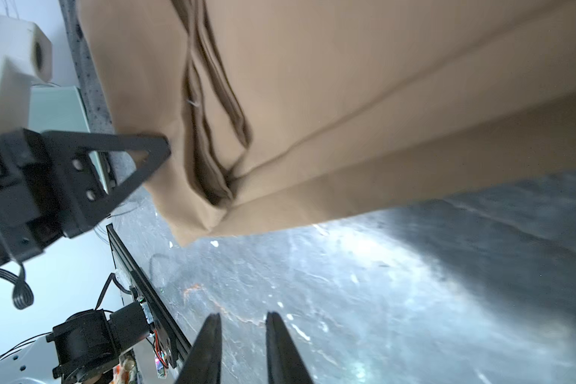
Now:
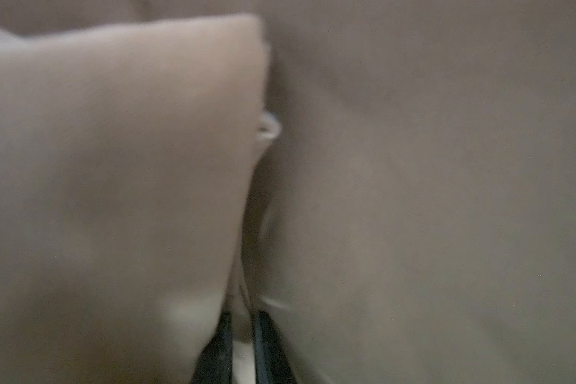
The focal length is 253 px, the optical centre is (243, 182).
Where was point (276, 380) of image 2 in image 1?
on the gripper
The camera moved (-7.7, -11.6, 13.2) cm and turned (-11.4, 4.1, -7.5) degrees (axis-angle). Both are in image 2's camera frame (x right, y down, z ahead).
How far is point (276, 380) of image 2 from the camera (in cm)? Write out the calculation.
In image 1: it moves with the camera, so can't triangulate
Estimated depth: about 6.3 cm
